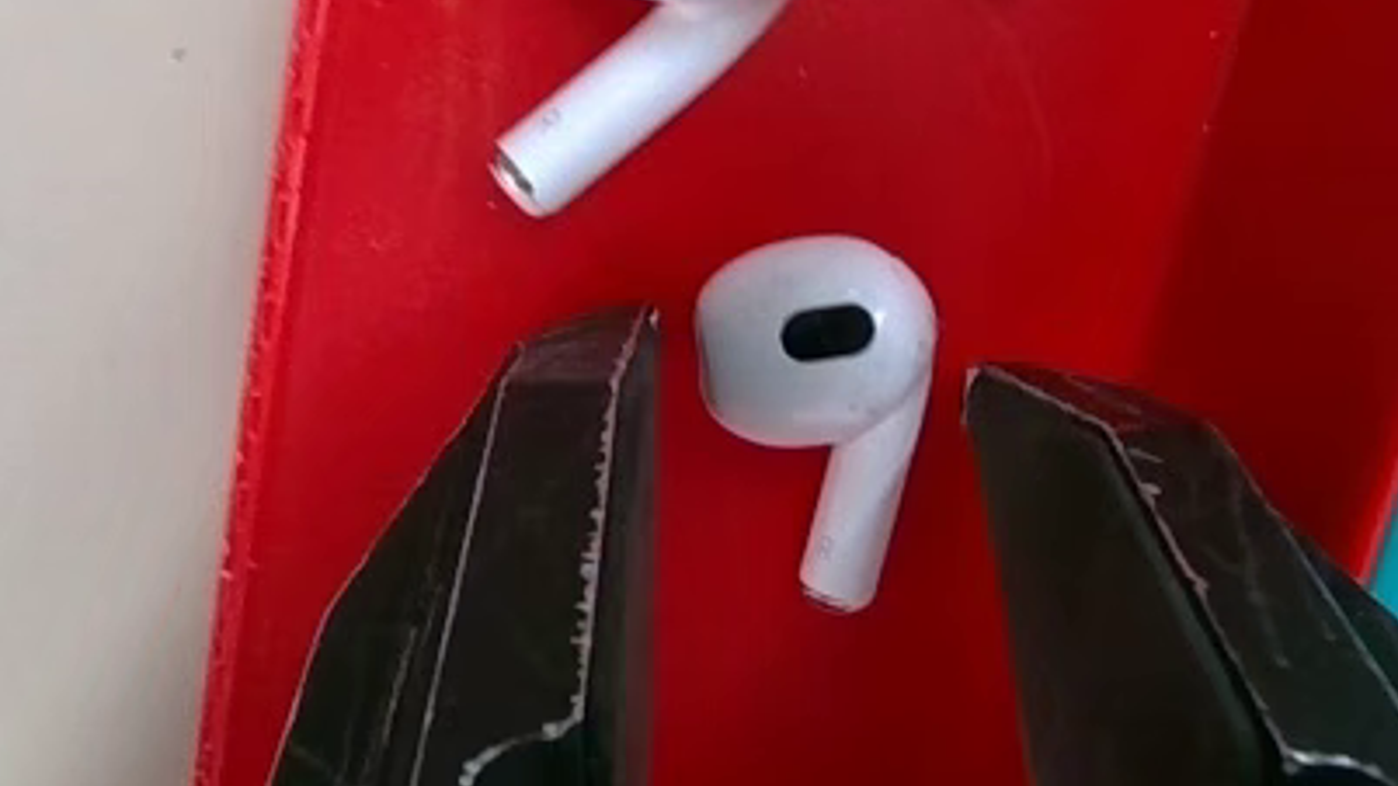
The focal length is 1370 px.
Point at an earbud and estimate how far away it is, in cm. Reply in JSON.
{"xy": [818, 328], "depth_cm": 9.6}
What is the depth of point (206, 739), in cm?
10.8
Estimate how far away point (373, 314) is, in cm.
10.1
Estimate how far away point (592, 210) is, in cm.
10.2
